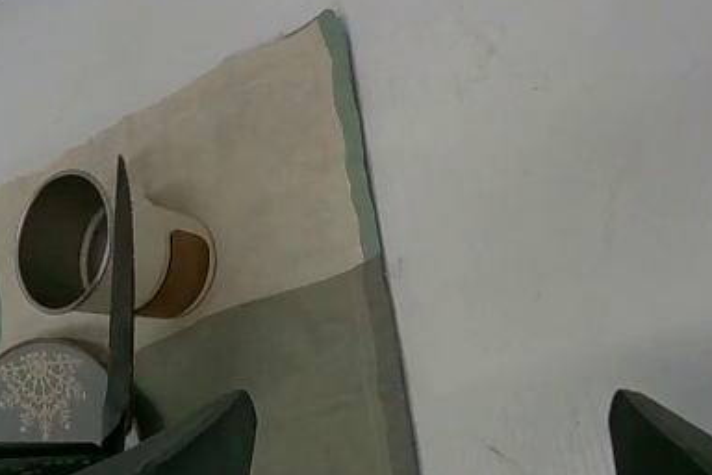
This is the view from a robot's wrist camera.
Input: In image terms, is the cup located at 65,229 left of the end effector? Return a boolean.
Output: True
